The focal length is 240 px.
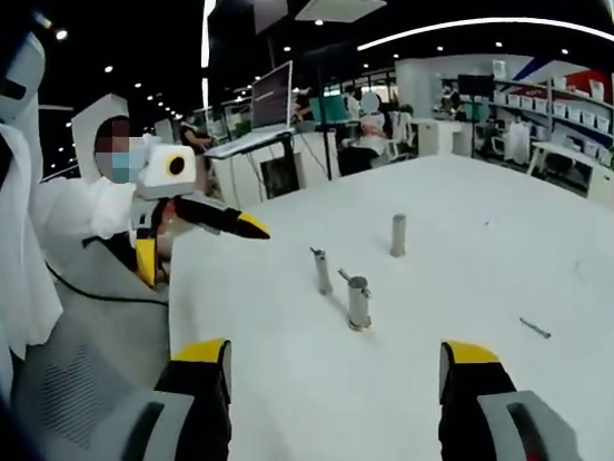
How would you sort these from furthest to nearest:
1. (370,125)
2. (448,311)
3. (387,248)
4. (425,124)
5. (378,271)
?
(425,124), (370,125), (387,248), (378,271), (448,311)

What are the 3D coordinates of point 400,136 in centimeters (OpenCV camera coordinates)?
(142.9, -147.5, 324.7)

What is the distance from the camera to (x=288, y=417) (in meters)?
0.164

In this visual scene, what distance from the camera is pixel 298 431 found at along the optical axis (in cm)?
14.9

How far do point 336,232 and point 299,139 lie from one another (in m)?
1.935

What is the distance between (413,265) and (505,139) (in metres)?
4.171

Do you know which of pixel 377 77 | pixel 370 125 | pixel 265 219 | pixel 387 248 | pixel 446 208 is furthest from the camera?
pixel 377 77

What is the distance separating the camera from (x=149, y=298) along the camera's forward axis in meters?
0.314

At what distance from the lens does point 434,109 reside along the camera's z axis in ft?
14.188

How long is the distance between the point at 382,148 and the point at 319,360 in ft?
8.341

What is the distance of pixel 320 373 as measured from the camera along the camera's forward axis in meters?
0.202

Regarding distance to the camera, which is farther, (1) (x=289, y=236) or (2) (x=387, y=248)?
(1) (x=289, y=236)

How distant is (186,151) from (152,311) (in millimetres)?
247

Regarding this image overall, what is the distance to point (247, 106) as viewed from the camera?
16.069ft

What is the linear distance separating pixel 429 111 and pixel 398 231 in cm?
564.7

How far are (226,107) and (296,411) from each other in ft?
19.160

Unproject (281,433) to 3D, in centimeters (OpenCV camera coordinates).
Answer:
(-2.6, 17.6, 14.9)

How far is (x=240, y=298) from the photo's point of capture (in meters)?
0.323

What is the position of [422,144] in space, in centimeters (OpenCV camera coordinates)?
(170.6, -132.2, 308.3)

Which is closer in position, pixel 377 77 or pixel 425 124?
pixel 425 124

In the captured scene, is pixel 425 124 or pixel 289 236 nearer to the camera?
pixel 289 236

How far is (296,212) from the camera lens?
1.861 ft

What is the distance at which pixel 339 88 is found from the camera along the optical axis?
451.8 cm
